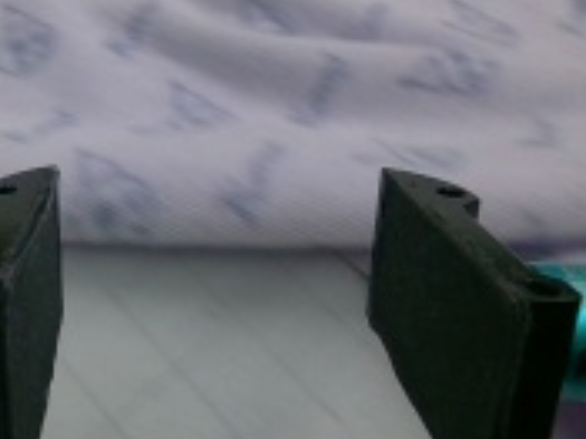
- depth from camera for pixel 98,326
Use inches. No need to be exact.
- 7 inches
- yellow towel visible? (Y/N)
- N
